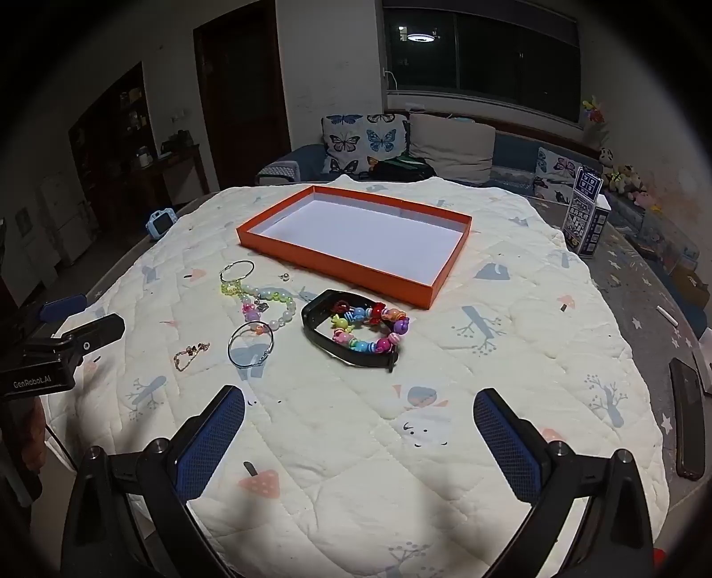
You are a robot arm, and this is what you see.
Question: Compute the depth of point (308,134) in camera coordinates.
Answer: 74.3 in

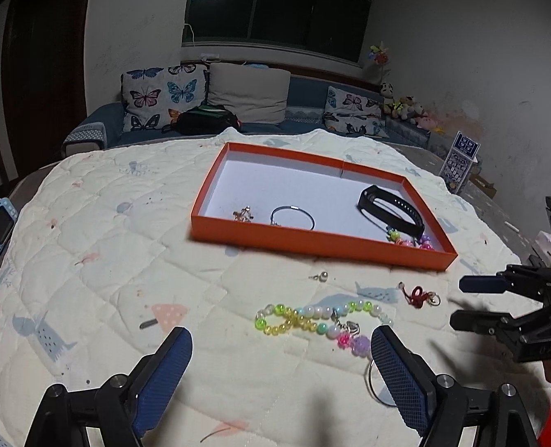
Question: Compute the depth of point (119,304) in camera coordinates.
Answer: 6.7 in

